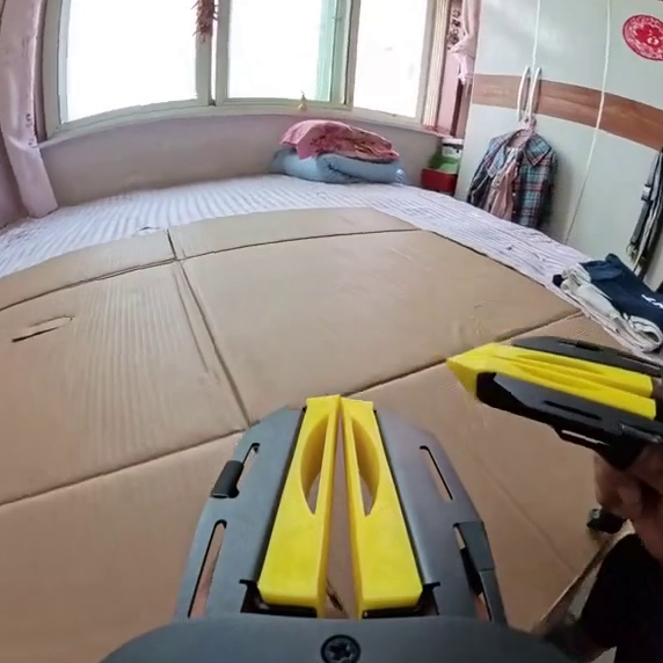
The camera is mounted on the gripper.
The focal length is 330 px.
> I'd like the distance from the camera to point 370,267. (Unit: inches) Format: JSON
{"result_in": 27}
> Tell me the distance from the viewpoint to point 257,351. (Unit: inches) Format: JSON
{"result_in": 16}
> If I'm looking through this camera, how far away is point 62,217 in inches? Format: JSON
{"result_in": 52}
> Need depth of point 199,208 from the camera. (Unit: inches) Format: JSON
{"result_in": 50}
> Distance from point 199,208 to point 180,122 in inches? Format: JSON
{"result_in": 43}
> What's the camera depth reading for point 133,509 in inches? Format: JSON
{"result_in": 9}
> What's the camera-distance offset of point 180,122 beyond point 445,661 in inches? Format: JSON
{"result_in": 69}
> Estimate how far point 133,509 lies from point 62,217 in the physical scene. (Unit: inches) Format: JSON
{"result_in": 72}
